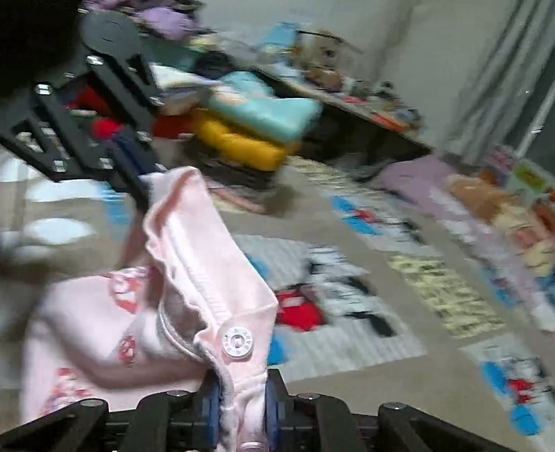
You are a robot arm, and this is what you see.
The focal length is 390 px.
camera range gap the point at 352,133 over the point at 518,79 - 86 cm
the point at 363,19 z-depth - 202 cm
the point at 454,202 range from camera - 143 cm
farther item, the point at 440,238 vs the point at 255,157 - The point at 440,238
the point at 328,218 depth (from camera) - 92 cm
